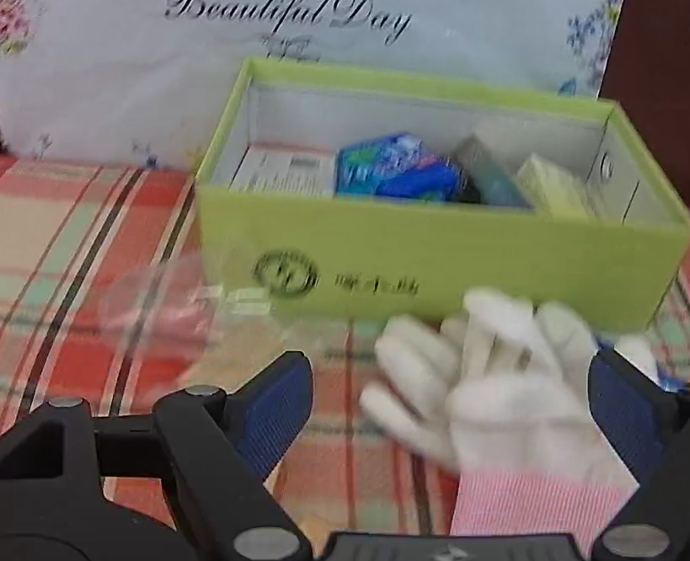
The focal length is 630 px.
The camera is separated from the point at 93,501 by 2.8 inches.
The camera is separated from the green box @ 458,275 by 13.4 inches.
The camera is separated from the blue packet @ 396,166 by 14.1 inches.
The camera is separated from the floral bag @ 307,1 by 15.7 inches.
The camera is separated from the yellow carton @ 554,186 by 16.6 inches.
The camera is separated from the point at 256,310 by 14.1 inches.
